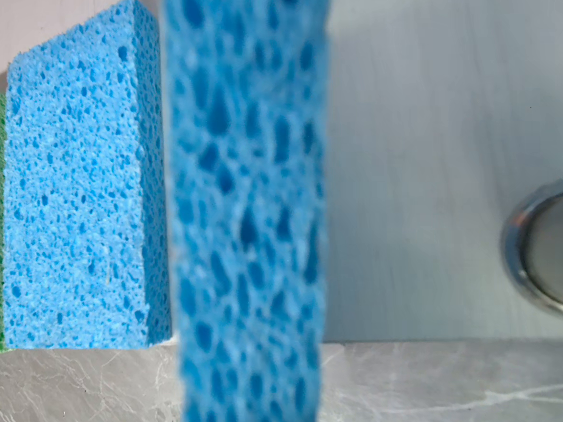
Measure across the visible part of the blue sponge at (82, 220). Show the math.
Actual size: about 12.8 cm
Edge pixels: (75, 27), (88, 347)
Size in the image = sqrt((88 - 75)^2 + (347 - 27)^2) = 320 px
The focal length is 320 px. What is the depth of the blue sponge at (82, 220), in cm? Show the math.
Distance from the camera = focal length * actual size / size in the image = 320 * 12.8 / 320 = 12.8 cm
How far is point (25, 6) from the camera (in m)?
0.173
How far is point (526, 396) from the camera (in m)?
0.132
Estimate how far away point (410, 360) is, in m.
0.149
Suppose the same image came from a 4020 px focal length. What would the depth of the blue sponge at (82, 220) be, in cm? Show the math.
Distance from the camera = focal length * actual size / size in the image = 4020 * 12.8 / 320 = 160.8 cm
